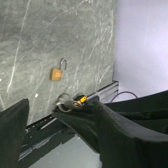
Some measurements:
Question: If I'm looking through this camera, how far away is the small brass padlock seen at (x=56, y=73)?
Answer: 41.3 cm

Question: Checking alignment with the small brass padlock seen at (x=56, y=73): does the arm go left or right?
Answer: Left

